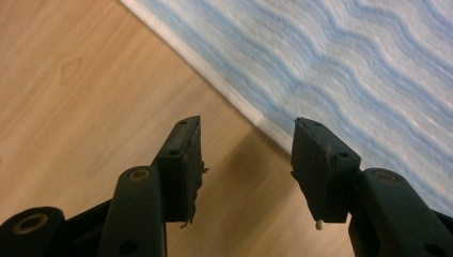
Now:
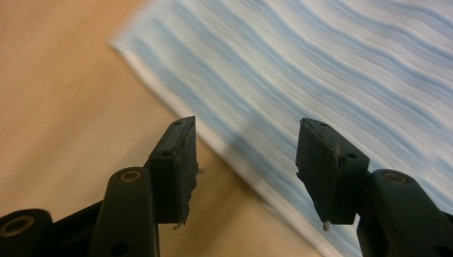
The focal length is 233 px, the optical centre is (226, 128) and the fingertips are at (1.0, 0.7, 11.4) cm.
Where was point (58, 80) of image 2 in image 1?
[62, 57]
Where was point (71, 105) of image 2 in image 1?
[74, 82]
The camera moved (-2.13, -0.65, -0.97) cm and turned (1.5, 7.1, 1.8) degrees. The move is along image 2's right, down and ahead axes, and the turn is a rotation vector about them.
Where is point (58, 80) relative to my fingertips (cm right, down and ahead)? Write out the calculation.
Same point in image 1: (62, 57)
Lens distortion: small
Corrected for the turn = (62, 57) rotated by (-1.5, -7.1, -1.8) degrees = (14, 63)
Disparity in x = 14 - 58 = -44 px
Pixels from centre = 14 - 226 = -212 px
Depth = (focal length * move right - pixels from centre * move ahead) / disparity = (233 * (-2.13) - (-212) * (-0.97)) / (-44) = (-496.29 - 205.64) / (-44) = -701.93 / (-44) = 16.0 cm
Right of the camera: about -11.7 cm
Down from the camera: about -3.3 cm
From the fingertips = (right, down, depth) - fingertips = (-11.7, -3.3, 16.0) - (1.0, 0.7, 11.4) = (-12.7, -4.0, 4.6) cm
Between the fingers? no
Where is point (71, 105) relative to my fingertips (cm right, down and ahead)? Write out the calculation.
Same point in image 1: (74, 82)
Lens distortion: small
Corrected for the turn = (74, 82) rotated by (-1.5, -7.1, -1.8) degrees = (28, 90)
Disparity in x = 28 - 71 = -43 px
Pixels from centre = 28 - 226 = -198 px
Depth = (focal length * move right - pixels from centre * move ahead) / disparity = (233 * (-2.13) - (-198) * (-0.97)) / (-43) = (-496.29 - 192.06) / (-43) = -688.35 / (-43) = 16.0 cm
Right of the camera: about -10.8 cm
Down from the camera: about -1.6 cm
From the fingertips = (right, down, depth) - fingertips = (-10.8, -1.6, 16.0) - (1.0, 0.7, 11.4) = (-11.8, -2.3, 4.6) cm
Between the fingers? no
